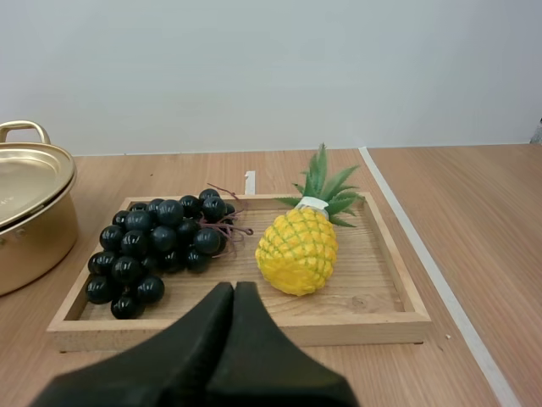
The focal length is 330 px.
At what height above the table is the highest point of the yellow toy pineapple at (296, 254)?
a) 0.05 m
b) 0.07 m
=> b
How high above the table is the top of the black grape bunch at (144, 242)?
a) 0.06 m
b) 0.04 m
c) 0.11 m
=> a
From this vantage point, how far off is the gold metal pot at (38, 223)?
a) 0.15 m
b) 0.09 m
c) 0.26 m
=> c
